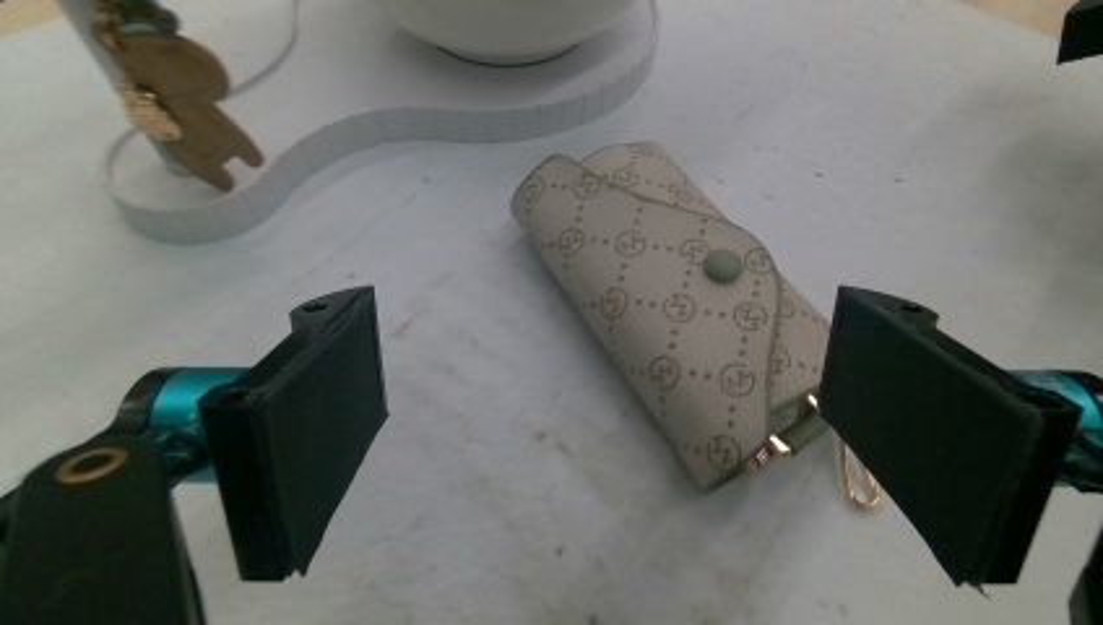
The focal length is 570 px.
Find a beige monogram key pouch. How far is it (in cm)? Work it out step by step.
Location: (711, 332)
Edge pixels: (603, 343), (753, 239)
Size in the image = √((753 - 603)² + (343 - 239)²) = 183 px
Real size ≈ 5.1 cm
Distance from the camera = focal length · real size / size in the image = 570 · 5.1 / 183 = 15.9 cm
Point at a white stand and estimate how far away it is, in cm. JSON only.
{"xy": [365, 87], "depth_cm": 22.0}
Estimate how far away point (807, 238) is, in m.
0.207
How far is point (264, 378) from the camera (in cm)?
7.2
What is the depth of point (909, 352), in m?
0.083
